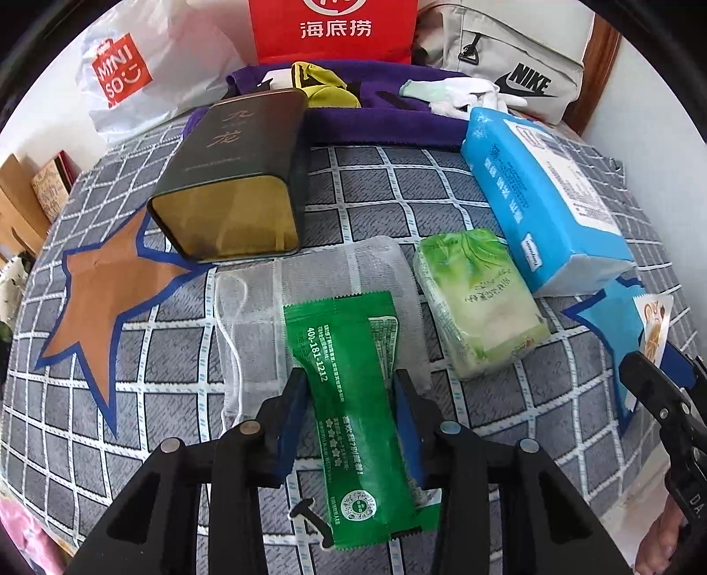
- the purple towel at pixel 389,124 distance from viewpoint (centimetres): 19.0
- the surface at 279,344 z distance from camera (centimetres): 13.4
- the green sachet at pixel 353,398 camera range (centimetres): 11.4
- further back: the green tissue pack at pixel 477,301 or the dark tin box at pixel 230,176: green tissue pack
- more distant: the surface at 408,416 or the surface at 501,253: surface at 501,253
